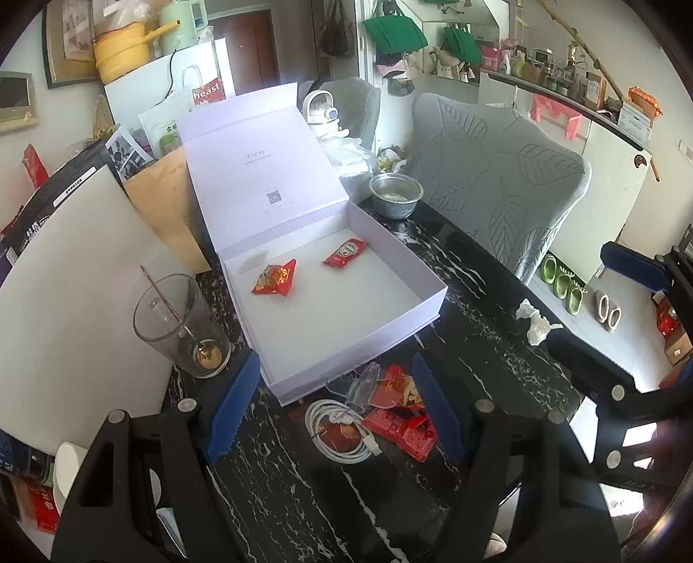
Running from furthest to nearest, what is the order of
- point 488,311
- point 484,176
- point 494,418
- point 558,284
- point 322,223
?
1. point 558,284
2. point 484,176
3. point 322,223
4. point 488,311
5. point 494,418

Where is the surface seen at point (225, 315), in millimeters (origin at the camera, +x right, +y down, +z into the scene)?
(-160, 52, 354)

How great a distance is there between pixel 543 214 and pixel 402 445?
469 mm

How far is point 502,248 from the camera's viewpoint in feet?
1.562

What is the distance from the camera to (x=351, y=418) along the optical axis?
0.781ft

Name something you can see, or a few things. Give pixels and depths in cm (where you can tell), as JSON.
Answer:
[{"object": "spoon", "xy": [182, 325], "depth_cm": 21.1}, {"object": "coiled white cable", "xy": [342, 433]}, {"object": "red ketchup sachet", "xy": [344, 253], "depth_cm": 40.4}, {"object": "white foam board", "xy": [74, 277]}, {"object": "black marble table", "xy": [485, 312], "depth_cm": 32.4}, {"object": "steel bowl", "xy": [396, 195]}]

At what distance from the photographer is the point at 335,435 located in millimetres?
233

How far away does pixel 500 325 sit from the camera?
30.7 cm

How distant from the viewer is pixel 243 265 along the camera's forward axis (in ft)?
1.287

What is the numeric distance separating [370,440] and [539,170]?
53.6 centimetres

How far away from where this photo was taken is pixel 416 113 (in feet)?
1.750

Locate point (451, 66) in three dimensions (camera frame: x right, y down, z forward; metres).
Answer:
(1.055, -1.955, 1.689)

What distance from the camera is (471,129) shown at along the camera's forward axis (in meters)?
0.476

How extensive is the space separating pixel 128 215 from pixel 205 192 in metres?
0.129

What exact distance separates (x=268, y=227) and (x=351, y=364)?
22.8 centimetres

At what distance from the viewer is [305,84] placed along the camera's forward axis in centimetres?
80.3

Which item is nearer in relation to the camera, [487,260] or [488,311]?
[488,311]
